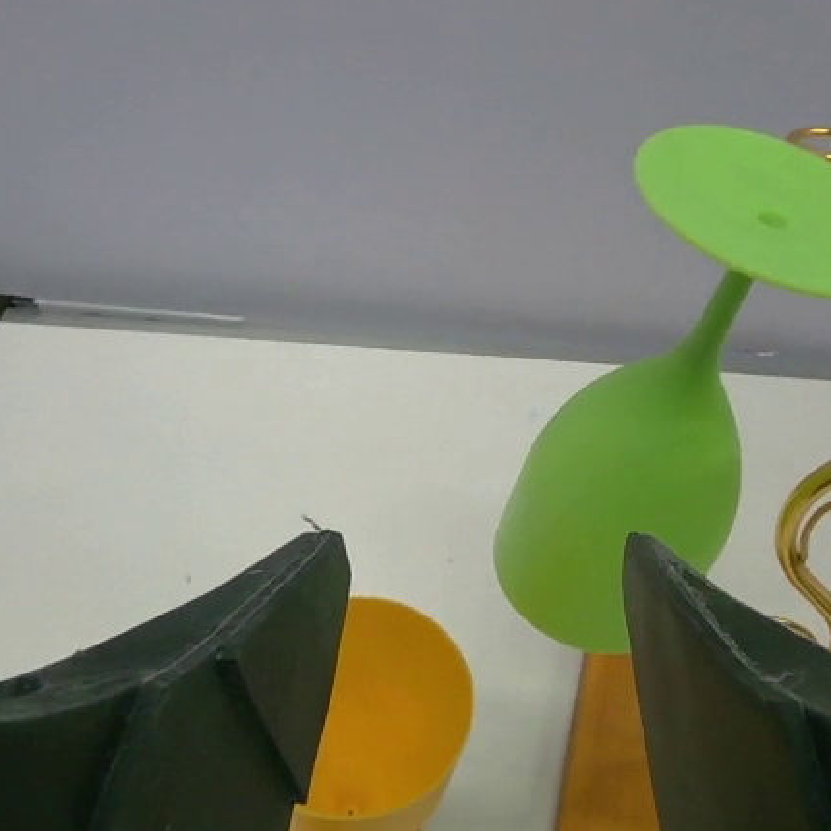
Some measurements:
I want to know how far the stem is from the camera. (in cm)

22.7 cm

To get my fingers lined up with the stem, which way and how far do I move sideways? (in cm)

6.2 cm right

